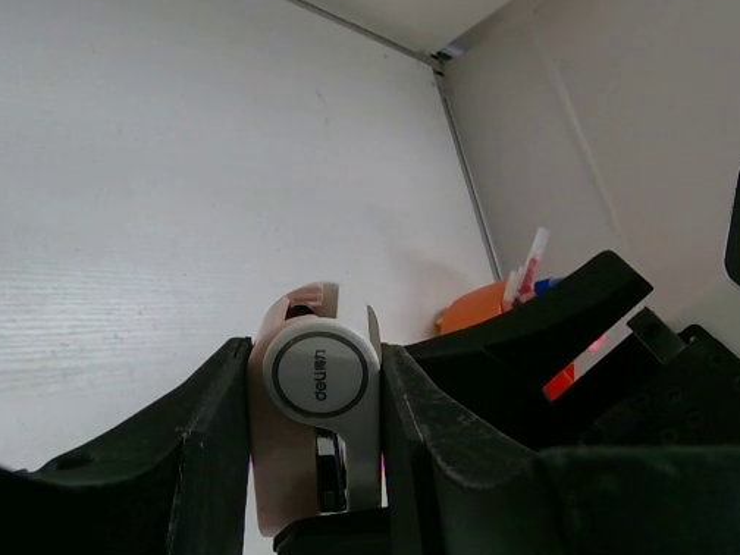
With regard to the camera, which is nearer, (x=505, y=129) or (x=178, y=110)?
(x=178, y=110)

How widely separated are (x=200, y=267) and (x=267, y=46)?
277mm

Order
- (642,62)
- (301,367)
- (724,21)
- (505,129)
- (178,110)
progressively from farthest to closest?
(505,129), (642,62), (724,21), (178,110), (301,367)

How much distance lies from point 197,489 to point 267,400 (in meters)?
0.045

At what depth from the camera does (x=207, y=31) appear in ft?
1.762

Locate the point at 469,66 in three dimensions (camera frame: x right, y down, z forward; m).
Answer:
(0.155, -0.331, 0.916)

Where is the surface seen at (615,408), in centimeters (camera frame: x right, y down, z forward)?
(7.4, 4.0, 17.4)

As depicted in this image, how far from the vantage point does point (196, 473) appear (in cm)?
8.1

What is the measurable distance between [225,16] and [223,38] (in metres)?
0.030

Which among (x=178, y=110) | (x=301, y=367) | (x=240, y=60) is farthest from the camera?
(x=240, y=60)

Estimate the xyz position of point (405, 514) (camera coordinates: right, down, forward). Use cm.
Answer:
(0.6, 3.9, 9.5)

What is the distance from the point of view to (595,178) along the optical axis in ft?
2.594

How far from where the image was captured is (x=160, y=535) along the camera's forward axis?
0.066 meters

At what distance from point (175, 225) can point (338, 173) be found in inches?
8.59

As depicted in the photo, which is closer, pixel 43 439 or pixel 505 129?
pixel 43 439

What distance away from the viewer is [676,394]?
164mm

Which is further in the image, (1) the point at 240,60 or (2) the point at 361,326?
(1) the point at 240,60

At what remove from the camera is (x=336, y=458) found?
13.2cm

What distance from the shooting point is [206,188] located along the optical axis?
474mm

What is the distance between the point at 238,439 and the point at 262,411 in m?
0.015

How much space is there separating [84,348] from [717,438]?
1.130 ft

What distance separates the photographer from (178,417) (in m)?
0.091

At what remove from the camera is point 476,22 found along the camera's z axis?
0.824 meters
